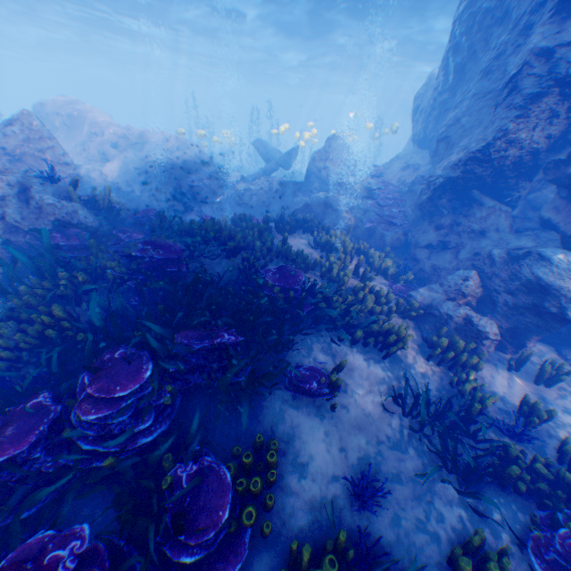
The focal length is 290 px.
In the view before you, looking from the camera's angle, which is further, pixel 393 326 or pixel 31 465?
pixel 393 326

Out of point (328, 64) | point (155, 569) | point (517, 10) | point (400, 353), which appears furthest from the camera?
point (328, 64)

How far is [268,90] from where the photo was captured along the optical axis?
5956 cm

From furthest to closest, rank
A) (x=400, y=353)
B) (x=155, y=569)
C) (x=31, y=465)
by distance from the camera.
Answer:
1. (x=400, y=353)
2. (x=31, y=465)
3. (x=155, y=569)

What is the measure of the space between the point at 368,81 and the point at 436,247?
4243 cm

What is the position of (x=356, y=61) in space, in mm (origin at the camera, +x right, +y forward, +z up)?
(7760, 31234, 24548)

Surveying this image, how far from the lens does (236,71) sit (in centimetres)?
4381

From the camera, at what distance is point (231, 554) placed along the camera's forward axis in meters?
3.55

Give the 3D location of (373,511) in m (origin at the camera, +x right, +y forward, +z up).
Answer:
(1.28, 4.17, -3.30)

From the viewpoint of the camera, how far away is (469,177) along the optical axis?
27.3 ft

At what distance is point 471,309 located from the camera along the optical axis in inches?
300

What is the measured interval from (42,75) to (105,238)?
343ft

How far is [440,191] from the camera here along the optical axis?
30.6ft

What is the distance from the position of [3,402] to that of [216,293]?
3.76 m

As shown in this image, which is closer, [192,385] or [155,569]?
[155,569]

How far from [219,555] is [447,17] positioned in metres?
28.5

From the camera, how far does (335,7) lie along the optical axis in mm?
19188

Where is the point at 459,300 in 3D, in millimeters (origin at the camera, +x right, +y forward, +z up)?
(4661, 7629, -393)

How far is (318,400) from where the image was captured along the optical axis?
17.8ft

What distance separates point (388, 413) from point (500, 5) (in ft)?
40.8

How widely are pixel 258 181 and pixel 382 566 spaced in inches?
621

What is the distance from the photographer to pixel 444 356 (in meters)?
6.75

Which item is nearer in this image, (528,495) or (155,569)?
(155,569)
